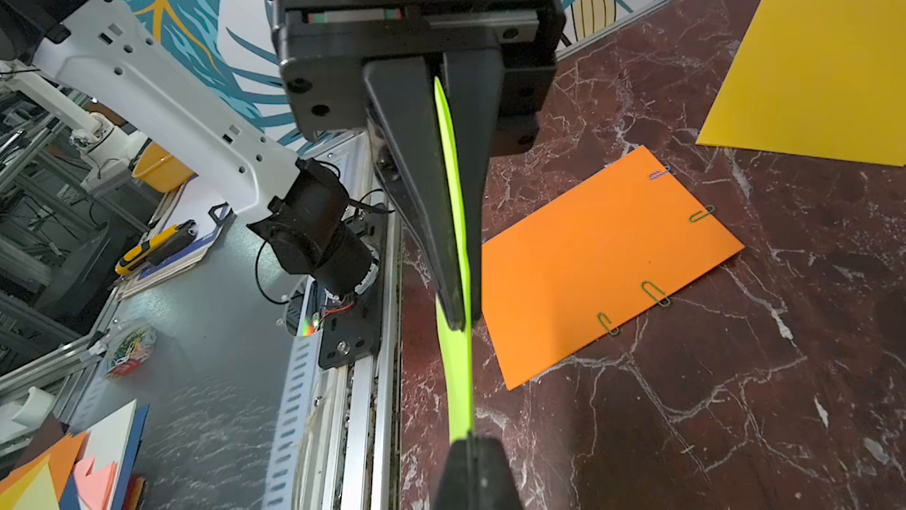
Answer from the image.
Okay, and how long is the orange document at pixel 579,267? Tell me briefly. I make the orange document at pixel 579,267 about 210 mm.
Estimate the camera's range to the orange document at pixel 579,267. Tell me briefly. Roughly 423 mm.
